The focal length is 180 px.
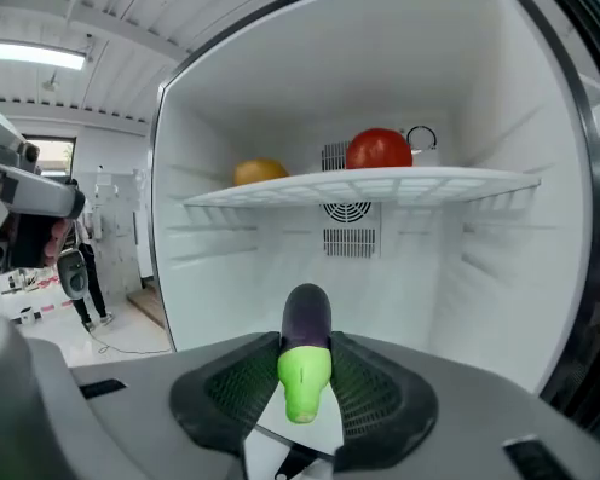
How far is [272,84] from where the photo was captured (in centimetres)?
19.5

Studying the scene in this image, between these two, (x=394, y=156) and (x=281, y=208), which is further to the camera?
(x=281, y=208)

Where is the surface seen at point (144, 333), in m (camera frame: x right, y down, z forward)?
(-1.717, 1.015, 1.531)

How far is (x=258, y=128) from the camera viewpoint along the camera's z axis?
302 millimetres

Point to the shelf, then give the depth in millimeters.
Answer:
(450, 185), 119 millimeters

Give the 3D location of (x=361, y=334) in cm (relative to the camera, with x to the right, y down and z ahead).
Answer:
(11.3, 17.5, 30.6)

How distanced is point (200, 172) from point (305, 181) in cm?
18.4

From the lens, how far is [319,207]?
0.32m

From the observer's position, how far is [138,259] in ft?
7.41

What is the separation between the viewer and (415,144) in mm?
233

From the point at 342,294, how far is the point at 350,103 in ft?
1.03

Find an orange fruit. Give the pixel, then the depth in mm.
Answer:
(261, 173), 234 mm

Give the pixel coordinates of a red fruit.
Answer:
[378, 148]

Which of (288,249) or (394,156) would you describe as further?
(288,249)

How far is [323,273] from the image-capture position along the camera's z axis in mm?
327

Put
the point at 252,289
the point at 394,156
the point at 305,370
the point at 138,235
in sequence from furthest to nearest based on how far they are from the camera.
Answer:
the point at 138,235 > the point at 252,289 > the point at 394,156 > the point at 305,370

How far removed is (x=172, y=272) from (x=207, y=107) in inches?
9.40

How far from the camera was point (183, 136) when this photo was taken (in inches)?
8.09

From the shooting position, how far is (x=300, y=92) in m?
0.21

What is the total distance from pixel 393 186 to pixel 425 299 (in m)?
0.21
